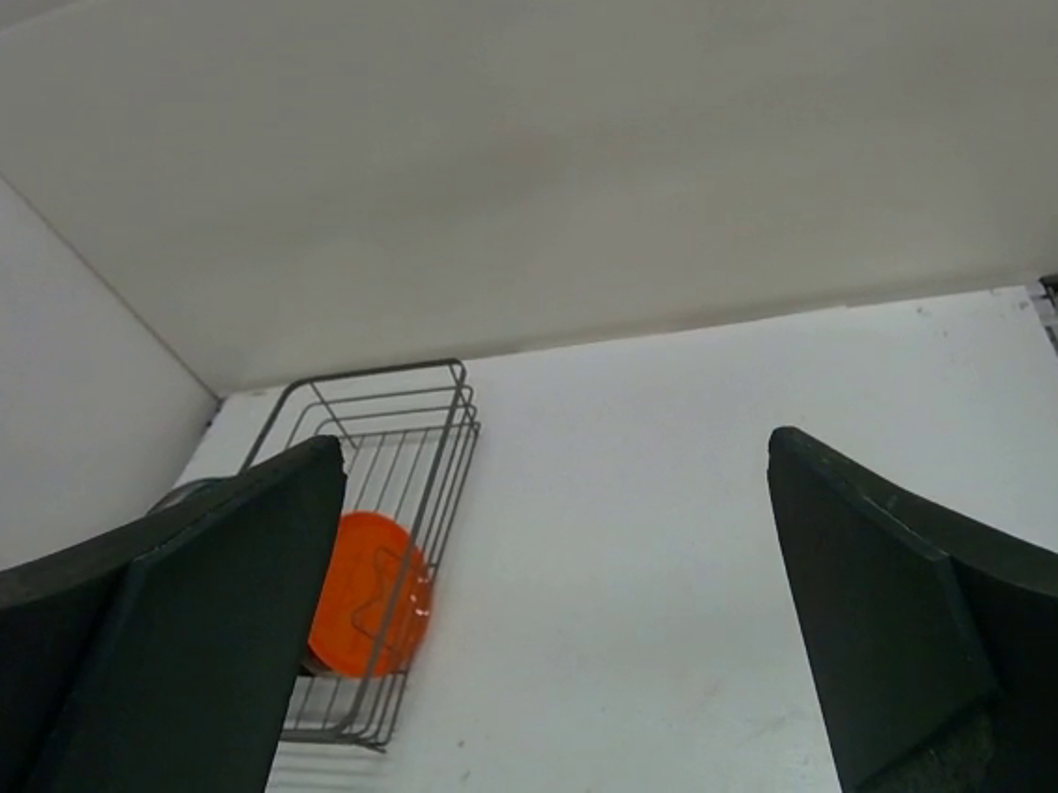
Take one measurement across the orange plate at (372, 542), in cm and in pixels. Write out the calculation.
Actual size ≈ 14.2 cm
Opposite edges: (356, 676), (396, 524)
Size in pixels = sqrt((396 - 356)^2 + (676 - 524)^2) = 157 px
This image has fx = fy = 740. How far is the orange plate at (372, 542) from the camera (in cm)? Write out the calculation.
Depth = focal length * actual size / size in pixels = 740 * 14.2 / 157 = 66.9 cm
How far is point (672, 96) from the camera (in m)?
0.717
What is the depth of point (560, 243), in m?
0.860
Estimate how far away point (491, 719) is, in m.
0.641
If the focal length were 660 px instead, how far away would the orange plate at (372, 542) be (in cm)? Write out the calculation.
Depth = focal length * actual size / size in pixels = 660 * 14.2 / 157 = 59.7 cm
